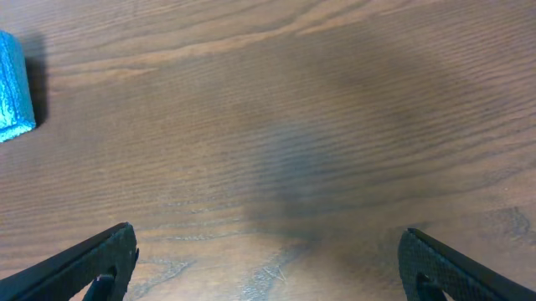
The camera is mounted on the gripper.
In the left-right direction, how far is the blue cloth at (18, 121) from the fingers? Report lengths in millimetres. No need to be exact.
left 225

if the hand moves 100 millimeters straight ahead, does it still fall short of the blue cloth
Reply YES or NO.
YES

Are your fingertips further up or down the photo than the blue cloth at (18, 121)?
down

